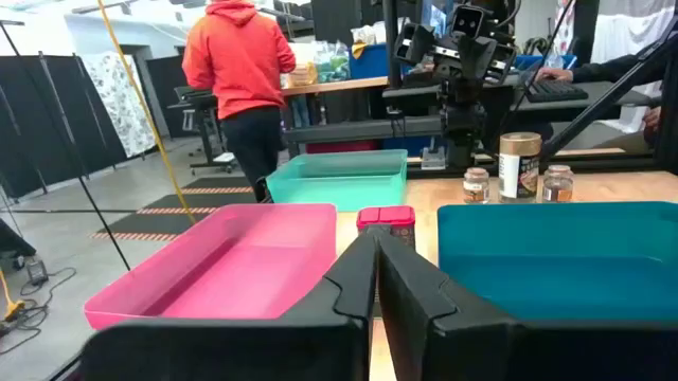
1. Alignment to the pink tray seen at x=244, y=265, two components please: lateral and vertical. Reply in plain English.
That's 0.149m left and 0.204m down.
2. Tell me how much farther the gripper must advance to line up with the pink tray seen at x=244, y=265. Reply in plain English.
0.323m or so.
